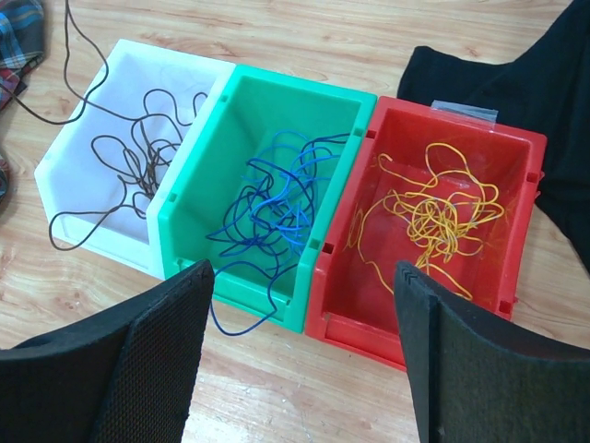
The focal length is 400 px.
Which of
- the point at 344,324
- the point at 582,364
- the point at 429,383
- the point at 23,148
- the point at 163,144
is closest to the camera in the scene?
the point at 582,364

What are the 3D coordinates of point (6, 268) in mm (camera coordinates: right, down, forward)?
(-277, 45, 397)

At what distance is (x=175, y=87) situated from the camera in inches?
14.95

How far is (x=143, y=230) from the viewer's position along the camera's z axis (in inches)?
14.72

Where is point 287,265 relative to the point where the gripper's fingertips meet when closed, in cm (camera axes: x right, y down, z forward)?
(-1.0, 1.8, 18.6)

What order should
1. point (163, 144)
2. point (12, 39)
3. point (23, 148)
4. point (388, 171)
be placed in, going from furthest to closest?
point (12, 39) → point (23, 148) → point (163, 144) → point (388, 171)

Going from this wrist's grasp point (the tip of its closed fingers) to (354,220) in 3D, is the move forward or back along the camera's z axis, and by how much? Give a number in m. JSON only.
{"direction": "forward", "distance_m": 0.141}

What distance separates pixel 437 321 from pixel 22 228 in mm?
439

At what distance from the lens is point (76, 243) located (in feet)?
1.14

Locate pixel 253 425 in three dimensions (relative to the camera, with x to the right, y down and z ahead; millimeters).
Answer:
(-31, 156, 305)

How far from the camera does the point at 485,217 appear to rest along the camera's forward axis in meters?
0.30

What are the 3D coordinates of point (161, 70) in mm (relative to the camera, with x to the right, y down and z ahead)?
(-119, -136, 363)

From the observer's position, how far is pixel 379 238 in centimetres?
33.1

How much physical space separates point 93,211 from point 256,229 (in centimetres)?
15.3

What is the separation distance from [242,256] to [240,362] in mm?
87

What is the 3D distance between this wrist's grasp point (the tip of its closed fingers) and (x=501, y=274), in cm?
14.9

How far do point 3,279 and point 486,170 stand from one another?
1.470 ft

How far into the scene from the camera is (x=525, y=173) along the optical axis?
25.0 cm

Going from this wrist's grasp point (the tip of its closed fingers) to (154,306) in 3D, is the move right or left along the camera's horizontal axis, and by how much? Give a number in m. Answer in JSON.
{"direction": "left", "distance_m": 0.038}

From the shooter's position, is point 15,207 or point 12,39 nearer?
point 15,207

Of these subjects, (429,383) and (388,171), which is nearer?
(429,383)

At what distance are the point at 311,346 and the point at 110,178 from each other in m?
0.24

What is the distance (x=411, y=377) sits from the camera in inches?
4.75

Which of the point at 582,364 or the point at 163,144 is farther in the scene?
the point at 163,144

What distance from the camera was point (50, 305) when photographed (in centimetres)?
37.4

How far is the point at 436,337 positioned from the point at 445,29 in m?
0.39

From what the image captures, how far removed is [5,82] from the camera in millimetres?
458
